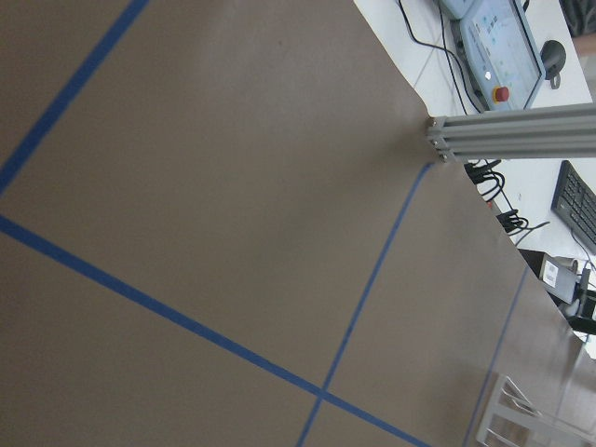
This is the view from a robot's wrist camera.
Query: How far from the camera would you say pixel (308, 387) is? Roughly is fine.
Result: It's 475 millimeters away.
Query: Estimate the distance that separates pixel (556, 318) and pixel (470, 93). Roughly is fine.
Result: I get 479 millimeters.
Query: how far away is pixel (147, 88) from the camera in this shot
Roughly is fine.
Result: The camera is 336 millimeters from pixel (147, 88).
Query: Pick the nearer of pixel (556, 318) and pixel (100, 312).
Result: Pixel (100, 312) is closest.
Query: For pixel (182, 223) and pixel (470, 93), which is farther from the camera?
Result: pixel (470, 93)
